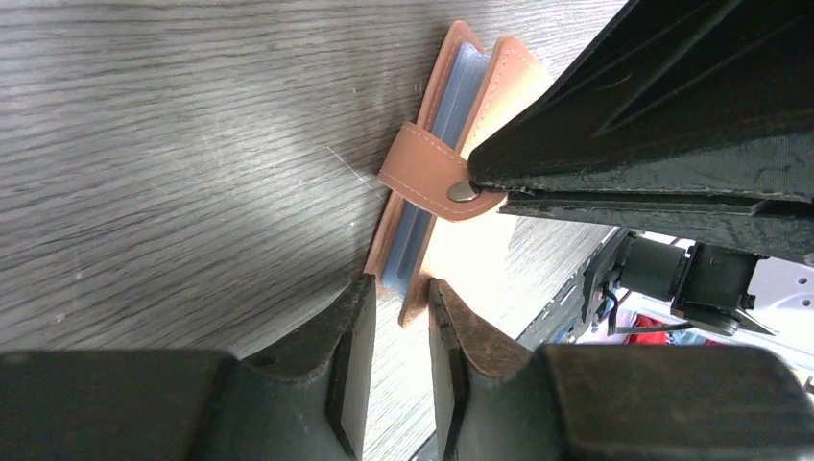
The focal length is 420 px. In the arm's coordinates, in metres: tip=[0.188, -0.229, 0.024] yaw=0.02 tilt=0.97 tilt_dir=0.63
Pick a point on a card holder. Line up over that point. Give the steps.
Card holder: pixel (442, 237)
Where the gripper would land: (399, 282)
Error right in the picture ~ 0.009 m
Error up in the picture ~ 0.018 m
Picture right, in the arm's axes = (cos(yaw), sin(yaw)) = (cos(0.02), sin(0.02)) = (1.000, 0.020)
Picture up, in the arm's axes = (-sin(yaw), cos(yaw)) = (-0.020, 1.000)
Move = error right * picture right + error up * picture up = 0.009 * (1.000, 0.020) + 0.018 * (-0.020, 1.000) = (0.009, 0.018) m
Target = tip + move = (0.188, -0.229) + (0.009, 0.018) = (0.197, -0.211) m
Distance to move = sqrt(0.009**2 + 0.018**2) = 0.02012 m
Lined up already (within 0.02 m)? 0.02012 >= 0.02, so no
